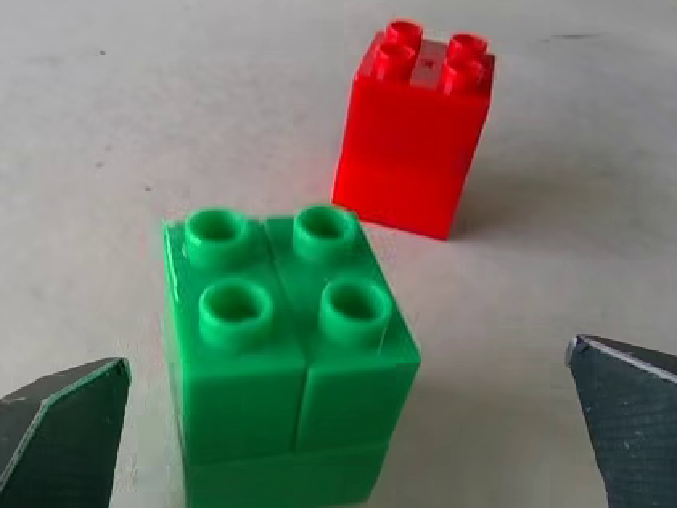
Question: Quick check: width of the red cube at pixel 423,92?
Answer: 3.0 cm.

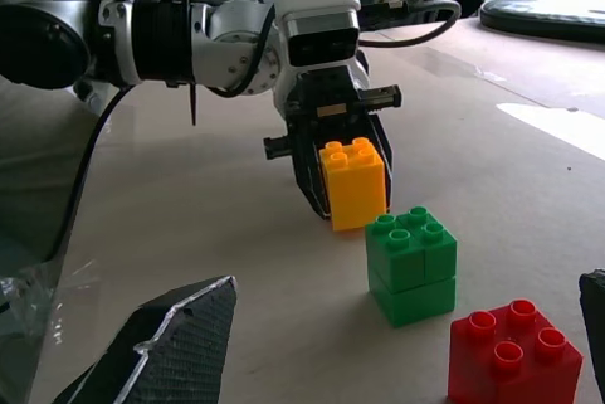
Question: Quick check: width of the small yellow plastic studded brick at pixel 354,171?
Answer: 3.2 cm.

